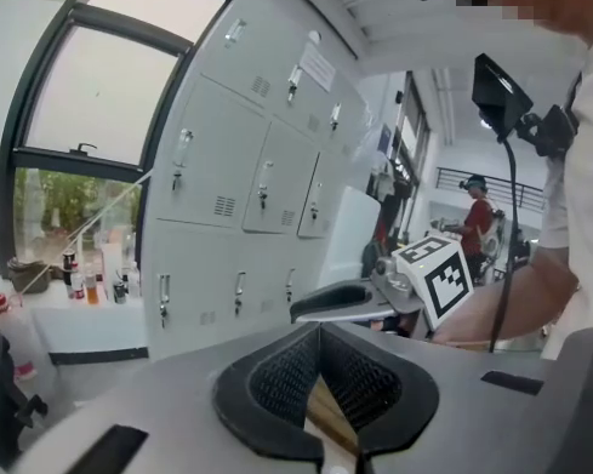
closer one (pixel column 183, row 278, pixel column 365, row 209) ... pixel column 183, row 278
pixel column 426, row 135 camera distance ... 422.6 cm
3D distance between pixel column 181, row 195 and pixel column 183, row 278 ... 27.6 cm
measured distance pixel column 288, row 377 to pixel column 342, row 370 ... 2.7 cm
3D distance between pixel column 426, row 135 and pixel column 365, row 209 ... 530.7 cm
